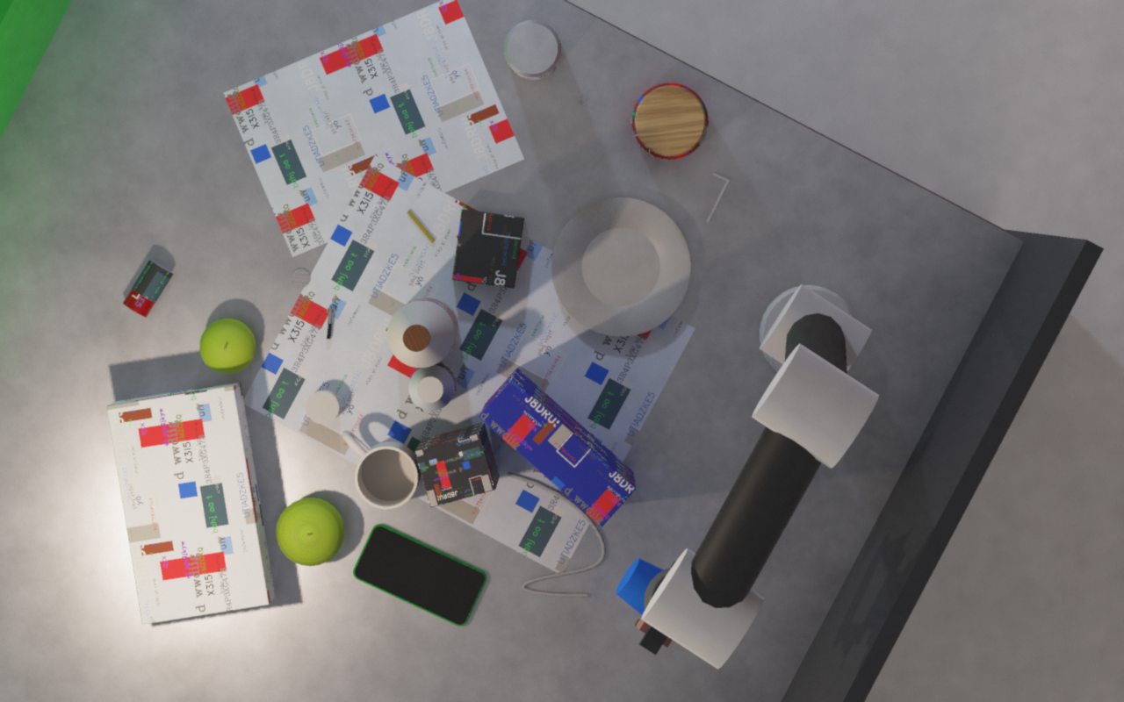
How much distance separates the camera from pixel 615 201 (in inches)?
195.25

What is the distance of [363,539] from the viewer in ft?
16.379

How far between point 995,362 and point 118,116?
1098 mm

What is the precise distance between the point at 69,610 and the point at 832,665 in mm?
946

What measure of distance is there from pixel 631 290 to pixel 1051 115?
2.894ft

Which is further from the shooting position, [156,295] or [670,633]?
[156,295]

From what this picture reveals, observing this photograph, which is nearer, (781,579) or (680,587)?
(680,587)

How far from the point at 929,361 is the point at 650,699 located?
0.520 metres

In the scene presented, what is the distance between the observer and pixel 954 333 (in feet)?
16.329

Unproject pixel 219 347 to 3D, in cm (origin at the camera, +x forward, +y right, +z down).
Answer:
(492.4, -39.9, -0.5)

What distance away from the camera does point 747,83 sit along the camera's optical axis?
560.5 centimetres

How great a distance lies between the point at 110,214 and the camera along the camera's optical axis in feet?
16.334

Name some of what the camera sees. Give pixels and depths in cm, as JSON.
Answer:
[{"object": "phone", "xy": [420, 575], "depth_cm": 498.5}, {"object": "box", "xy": [487, 248], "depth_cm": 494.8}]

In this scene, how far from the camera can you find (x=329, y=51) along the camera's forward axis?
4.969 metres

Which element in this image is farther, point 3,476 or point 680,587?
point 3,476

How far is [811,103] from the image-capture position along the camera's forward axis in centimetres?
560.5

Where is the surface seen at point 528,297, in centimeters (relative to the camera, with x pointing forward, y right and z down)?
(497.9, -4.0, -6.4)

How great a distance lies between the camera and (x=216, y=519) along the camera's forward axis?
4.892m
